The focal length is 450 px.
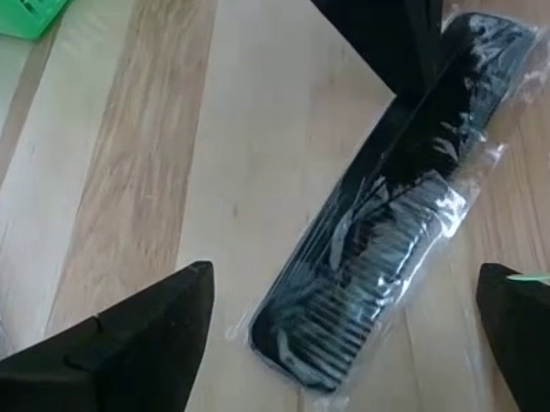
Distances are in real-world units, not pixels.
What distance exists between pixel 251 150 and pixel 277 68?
36mm

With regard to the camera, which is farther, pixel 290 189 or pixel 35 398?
pixel 290 189

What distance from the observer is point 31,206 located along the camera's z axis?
18.2 centimetres

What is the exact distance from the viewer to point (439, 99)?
134mm

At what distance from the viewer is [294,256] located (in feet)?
0.43

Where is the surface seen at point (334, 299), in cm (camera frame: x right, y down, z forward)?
(1.6, 2.5, 12.0)

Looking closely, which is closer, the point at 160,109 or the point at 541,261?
the point at 541,261

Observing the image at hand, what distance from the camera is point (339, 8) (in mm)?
123

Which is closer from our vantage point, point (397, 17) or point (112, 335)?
point (112, 335)

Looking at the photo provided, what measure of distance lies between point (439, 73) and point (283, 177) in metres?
0.06

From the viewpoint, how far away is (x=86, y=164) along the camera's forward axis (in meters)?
0.18

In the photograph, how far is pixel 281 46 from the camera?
0.17 m

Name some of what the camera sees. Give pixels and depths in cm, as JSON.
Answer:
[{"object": "wrapped comb", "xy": [394, 236], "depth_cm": 12.1}]

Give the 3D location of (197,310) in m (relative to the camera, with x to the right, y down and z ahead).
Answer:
(-0.016, 0.022, 0.096)

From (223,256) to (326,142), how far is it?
49mm

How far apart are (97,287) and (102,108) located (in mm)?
80

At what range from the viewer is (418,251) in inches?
4.64

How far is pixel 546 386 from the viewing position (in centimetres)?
7.8
